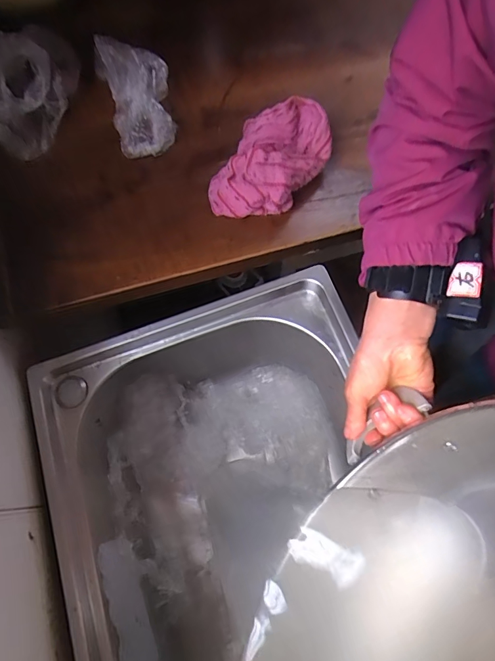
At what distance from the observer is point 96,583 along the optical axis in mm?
447

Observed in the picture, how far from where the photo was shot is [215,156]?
53.2cm

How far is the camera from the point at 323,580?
1.189 ft

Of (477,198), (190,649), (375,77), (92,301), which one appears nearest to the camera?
(477,198)

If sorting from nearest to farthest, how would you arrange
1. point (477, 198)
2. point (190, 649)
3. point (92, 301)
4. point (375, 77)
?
point (477, 198)
point (92, 301)
point (190, 649)
point (375, 77)

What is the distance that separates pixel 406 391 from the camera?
0.37 metres

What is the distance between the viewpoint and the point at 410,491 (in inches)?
14.57

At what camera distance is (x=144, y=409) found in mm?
588

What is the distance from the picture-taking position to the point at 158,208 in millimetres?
507

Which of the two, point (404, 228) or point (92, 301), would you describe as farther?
point (92, 301)

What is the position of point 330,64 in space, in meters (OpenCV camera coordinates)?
(0.115, -0.369, 0.588)

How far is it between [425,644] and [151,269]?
0.43 metres

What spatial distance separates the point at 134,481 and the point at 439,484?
38.4 cm

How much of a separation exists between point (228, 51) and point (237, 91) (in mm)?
186

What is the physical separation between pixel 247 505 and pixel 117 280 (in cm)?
37.8

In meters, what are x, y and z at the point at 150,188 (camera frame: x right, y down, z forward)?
(-0.117, -0.170, 0.507)

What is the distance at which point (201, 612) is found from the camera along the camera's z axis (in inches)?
22.11

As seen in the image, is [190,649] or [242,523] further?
[242,523]

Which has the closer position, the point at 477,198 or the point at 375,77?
the point at 477,198

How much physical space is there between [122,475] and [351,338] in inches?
13.04

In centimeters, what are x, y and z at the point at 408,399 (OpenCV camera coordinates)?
(14.1, 6.0, 37.1)

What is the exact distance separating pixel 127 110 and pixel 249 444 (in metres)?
0.48

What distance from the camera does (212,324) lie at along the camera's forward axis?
516mm
